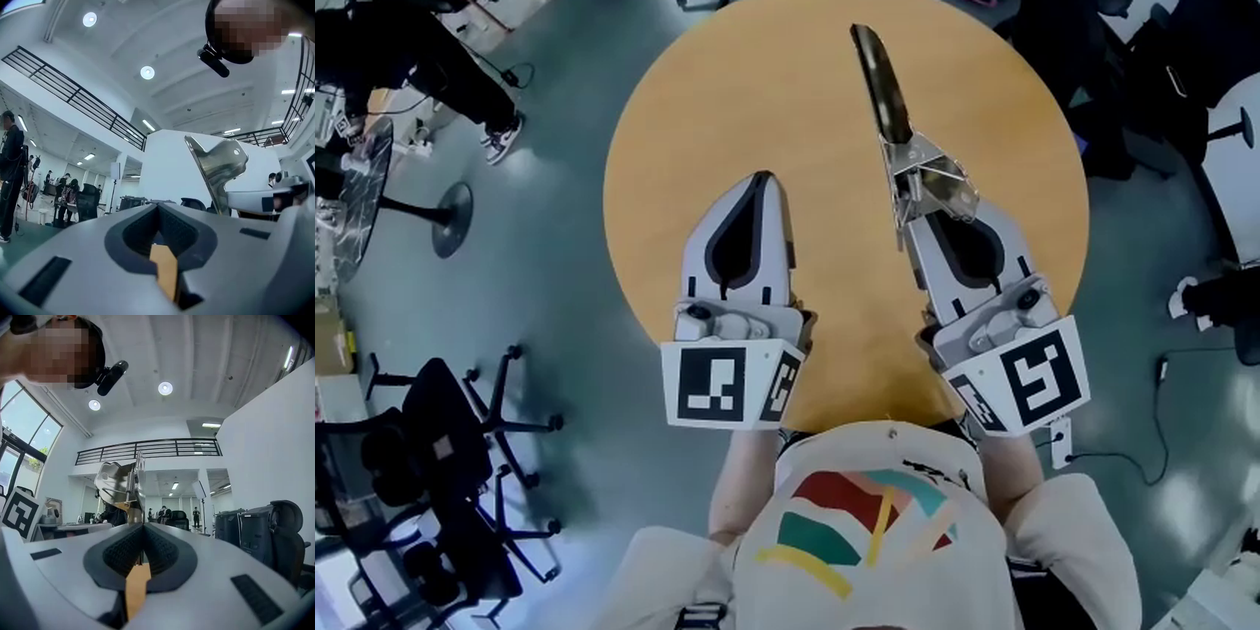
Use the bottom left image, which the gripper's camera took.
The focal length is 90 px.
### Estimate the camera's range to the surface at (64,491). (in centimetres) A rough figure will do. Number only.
278

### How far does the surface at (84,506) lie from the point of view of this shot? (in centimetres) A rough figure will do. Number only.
377

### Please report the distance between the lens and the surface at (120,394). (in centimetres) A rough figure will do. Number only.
356

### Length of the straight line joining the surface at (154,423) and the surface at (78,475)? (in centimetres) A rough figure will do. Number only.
412

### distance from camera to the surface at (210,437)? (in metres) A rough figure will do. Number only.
5.44

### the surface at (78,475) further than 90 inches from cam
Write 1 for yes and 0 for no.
1

